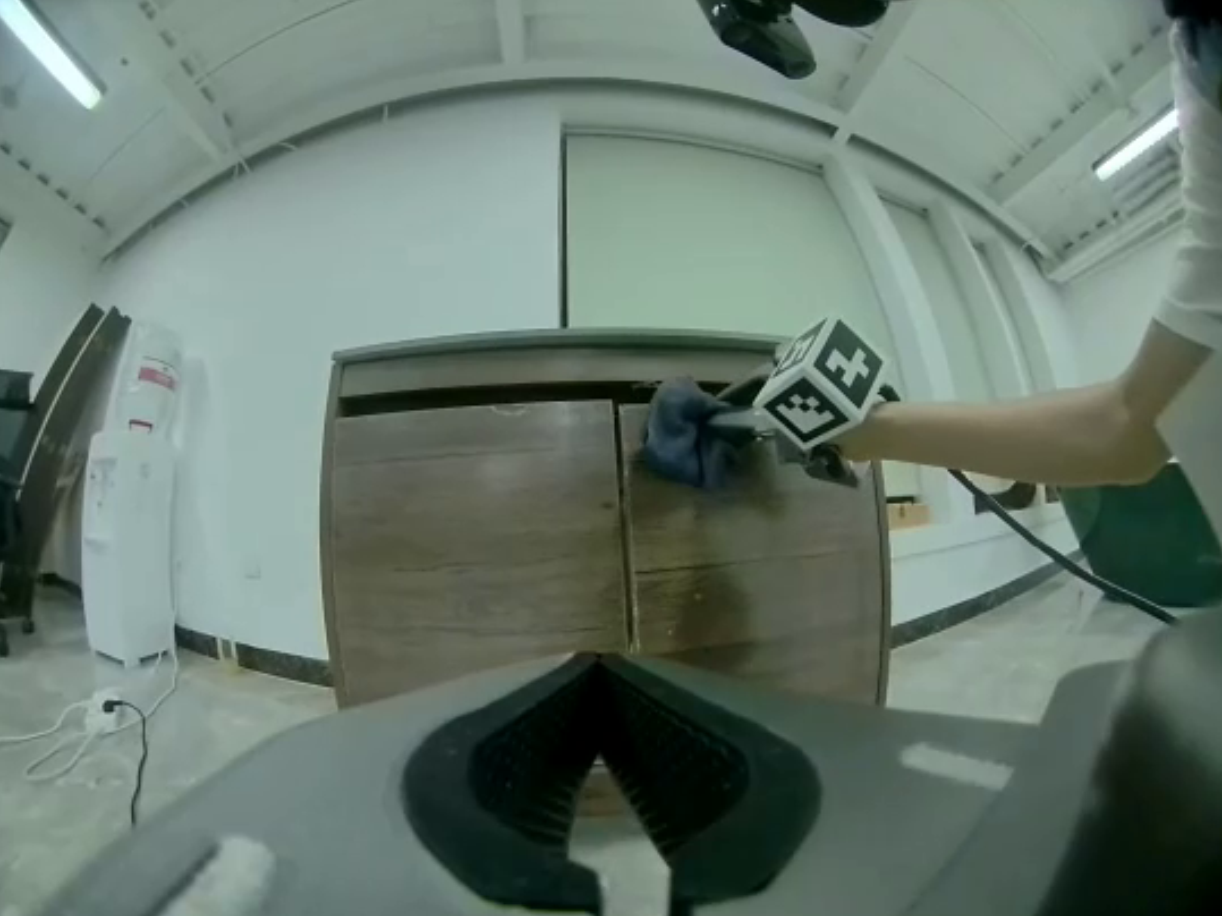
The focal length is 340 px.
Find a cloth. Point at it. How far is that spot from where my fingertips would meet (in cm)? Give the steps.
Where the fingertips would meet: at (608, 643), depth ≈ 11.0 cm
Cloth: at (683, 450), depth ≈ 36.4 cm
Ahead = object depth - fingertip depth = 36.4 - 11.0 = 25.4 cm
Right of the fingertips ≈ 9.9 cm
Down from the fingertips ≈ -9.4 cm
Distance = √(ahead² + right² + down²) = √(25.4² + 9.9² + (-9.4)²) = 28.8 cm
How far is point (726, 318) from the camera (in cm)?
118.8
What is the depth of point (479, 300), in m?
0.991
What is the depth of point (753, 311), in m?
1.196
